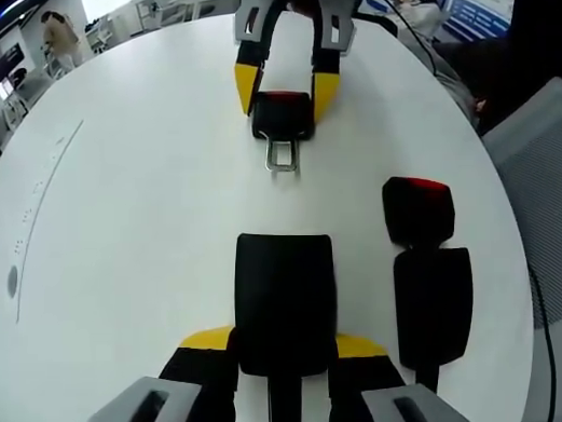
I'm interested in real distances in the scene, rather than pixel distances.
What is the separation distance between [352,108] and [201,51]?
0.254 metres

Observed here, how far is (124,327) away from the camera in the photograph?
4.47 inches

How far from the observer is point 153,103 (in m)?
0.215

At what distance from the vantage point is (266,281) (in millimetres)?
102

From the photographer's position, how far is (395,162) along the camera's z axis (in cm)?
17.7

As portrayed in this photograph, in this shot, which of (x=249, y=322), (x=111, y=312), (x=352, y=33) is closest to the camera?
(x=249, y=322)

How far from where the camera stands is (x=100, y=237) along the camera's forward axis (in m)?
0.142

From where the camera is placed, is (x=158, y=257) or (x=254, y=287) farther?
(x=158, y=257)

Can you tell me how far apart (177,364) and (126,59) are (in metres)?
0.514

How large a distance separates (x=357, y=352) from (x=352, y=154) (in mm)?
148

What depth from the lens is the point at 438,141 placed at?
195 millimetres

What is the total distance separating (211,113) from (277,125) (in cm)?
7.3

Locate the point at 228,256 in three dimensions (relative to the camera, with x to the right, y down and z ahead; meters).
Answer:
(-0.033, 0.028, 0.139)

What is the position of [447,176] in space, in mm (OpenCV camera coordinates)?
(158, -35, 174)

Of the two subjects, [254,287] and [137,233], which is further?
[137,233]

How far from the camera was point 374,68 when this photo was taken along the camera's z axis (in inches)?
10.12

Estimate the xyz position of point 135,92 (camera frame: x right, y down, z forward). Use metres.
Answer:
(-0.195, -0.163, 0.232)

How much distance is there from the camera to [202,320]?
121 millimetres

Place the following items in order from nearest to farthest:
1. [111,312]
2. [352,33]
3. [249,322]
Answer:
[249,322], [111,312], [352,33]

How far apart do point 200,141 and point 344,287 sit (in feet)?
0.529

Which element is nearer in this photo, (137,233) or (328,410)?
(328,410)

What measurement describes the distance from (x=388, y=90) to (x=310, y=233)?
0.714 ft

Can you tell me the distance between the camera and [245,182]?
0.537ft
